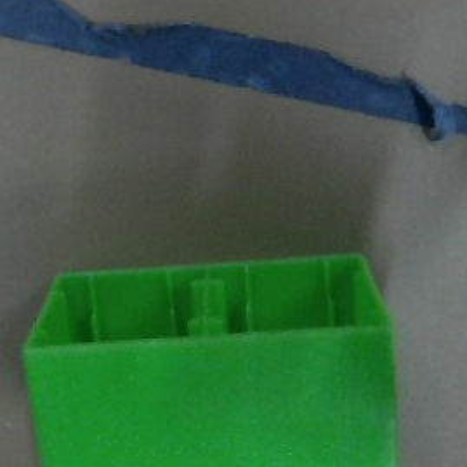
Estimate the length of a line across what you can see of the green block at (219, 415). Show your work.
Actual size ≈ 6.1 cm
Endpoints: (36, 422), (395, 409)
Apparent size = √((395 − 36)² + (422 − 409)²) = 359 px
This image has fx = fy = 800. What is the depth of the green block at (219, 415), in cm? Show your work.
Distance from the camera = focal length × actual size ÷ apparent size = 800 × 6.1 ÷ 359 = 13.6 cm
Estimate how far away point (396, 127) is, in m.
0.15
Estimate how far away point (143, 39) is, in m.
0.15
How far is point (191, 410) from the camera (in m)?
0.14
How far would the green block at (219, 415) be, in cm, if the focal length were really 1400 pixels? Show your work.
Distance from the camera = focal length × actual size ÷ apparent size = 1400 × 6.1 ÷ 359 = 23.8 cm
